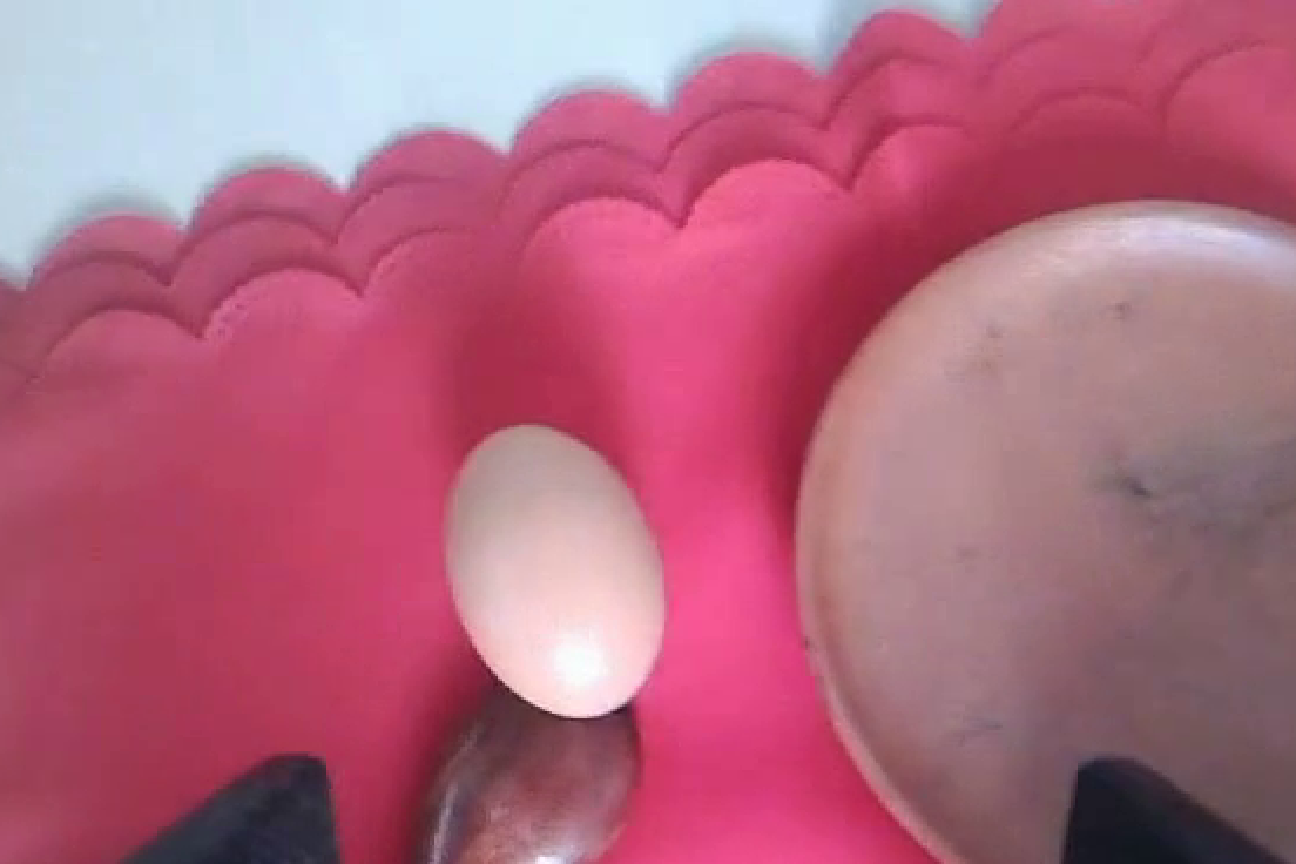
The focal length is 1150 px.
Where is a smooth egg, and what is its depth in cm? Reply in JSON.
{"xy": [555, 571], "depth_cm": 21.3}
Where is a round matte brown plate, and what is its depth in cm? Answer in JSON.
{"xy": [1149, 541], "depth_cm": 24.2}
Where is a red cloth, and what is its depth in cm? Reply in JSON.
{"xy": [235, 541], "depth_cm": 25.3}
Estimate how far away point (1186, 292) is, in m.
0.246
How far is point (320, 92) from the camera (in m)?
0.265
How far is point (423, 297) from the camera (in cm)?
25.7
